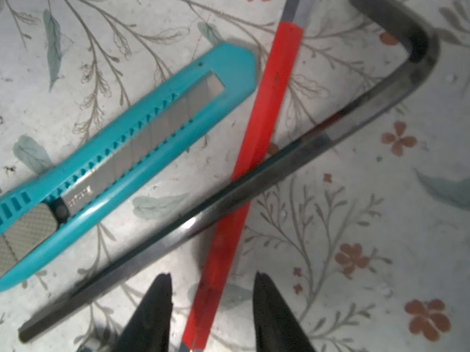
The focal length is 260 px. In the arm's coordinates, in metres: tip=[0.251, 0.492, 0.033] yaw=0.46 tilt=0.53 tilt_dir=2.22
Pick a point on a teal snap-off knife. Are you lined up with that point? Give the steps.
Teal snap-off knife: at (42, 215)
Where the gripper would land: (214, 271)
Error right in the image ≈ -0.070 m
Error up in the image ≈ 0.023 m
Image right, in the arm's axes = (cos(yaw), sin(yaw)) = (cos(0.46), sin(0.46)) = (0.896, 0.444)
Image up, in the arm's axes = (-sin(yaw), cos(yaw)) = (-0.444, 0.896)
Move = error right · image right + error up · image up = -0.070 · (0.896, 0.444) + 0.023 · (-0.444, 0.896) = (-0.073, -0.010) m
New position = tip + move = (0.251, 0.492) + (-0.073, -0.010) = (0.178, 0.482) m
Distance to move = √((-0.073)² + (-0.010)²) = 0.074 m
Lined up (within 0.02 m)? 0.074 ≥ 0.02, so no
